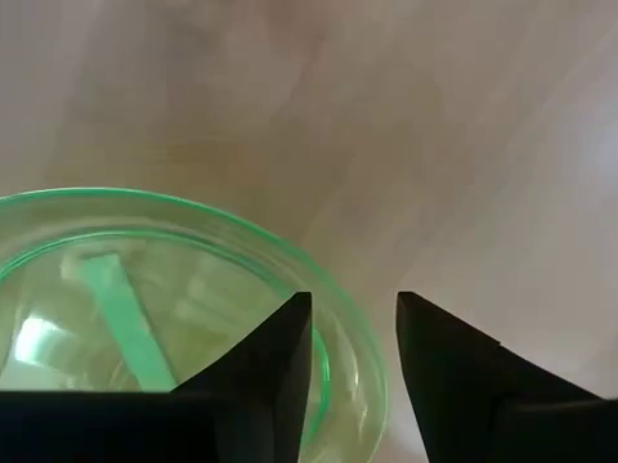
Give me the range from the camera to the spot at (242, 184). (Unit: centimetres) That's 11.6 cm.
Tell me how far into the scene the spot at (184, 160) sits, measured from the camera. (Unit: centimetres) 11.1 cm.
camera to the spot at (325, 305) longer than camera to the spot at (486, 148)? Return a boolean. true
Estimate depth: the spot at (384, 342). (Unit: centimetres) 14.7 cm, roughly.
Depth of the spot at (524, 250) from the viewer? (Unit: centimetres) The depth is 13.3 cm.
